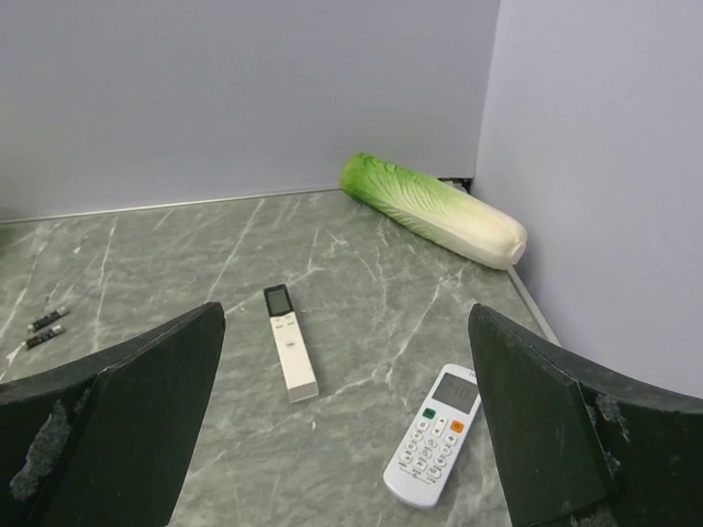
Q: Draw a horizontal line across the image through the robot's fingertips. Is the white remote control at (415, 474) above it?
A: No.
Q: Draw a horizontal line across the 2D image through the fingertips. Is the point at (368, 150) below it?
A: No.
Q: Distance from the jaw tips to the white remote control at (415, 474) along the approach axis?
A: 0.009 meters.
